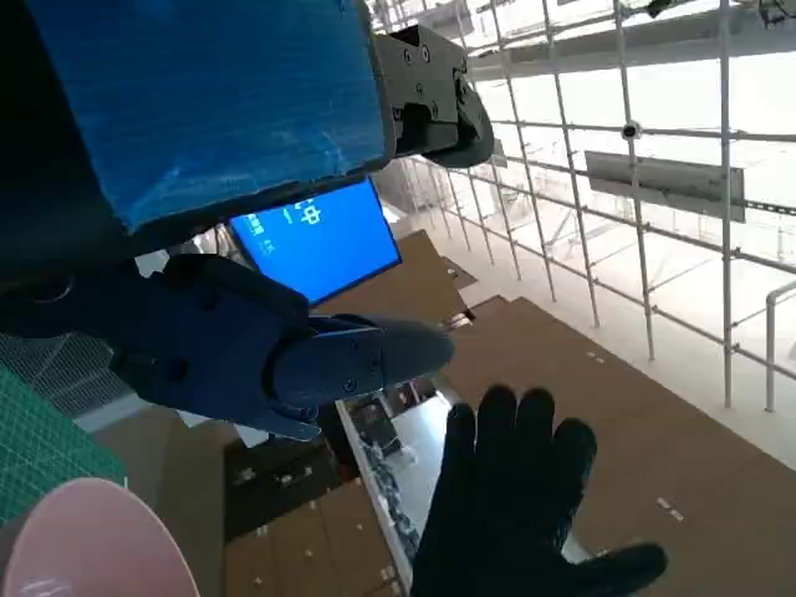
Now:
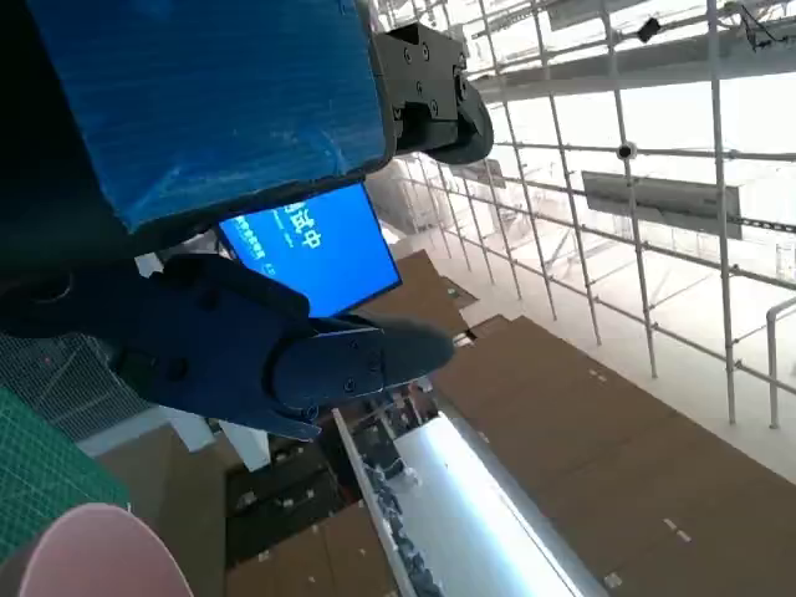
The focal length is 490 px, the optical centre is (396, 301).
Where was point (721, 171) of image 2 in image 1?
[727, 152]
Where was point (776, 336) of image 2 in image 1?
[775, 320]
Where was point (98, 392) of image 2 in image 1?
[96, 368]
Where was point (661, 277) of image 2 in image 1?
[661, 260]
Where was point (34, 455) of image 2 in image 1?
[28, 430]
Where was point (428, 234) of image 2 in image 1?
[428, 213]
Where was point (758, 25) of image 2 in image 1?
[772, 0]
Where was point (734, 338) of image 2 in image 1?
[733, 322]
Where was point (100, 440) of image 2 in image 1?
[97, 415]
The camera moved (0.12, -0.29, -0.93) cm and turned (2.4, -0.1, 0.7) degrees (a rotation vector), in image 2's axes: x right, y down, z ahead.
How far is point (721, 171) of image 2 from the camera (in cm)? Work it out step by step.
In image 1: (727, 152)
Lens distortion: small
Corrected for the turn = (727, 152) rotated by (-2.4, 0.1, -0.7) degrees = (723, 170)
Parallax in x = 723 − 721 = 2 px, too small to triangulate
Depth by eye ≈ 237.6 cm
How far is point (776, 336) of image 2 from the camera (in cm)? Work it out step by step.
In image 1: (775, 320)
Lens distortion: small
Corrected for the turn = (775, 320) rotated by (-2.4, 0.1, -0.7) degrees = (778, 336)
Parallax in x = 778 − 776 = 2 px, too small to triangulate
Depth by eye ≈ 248.3 cm
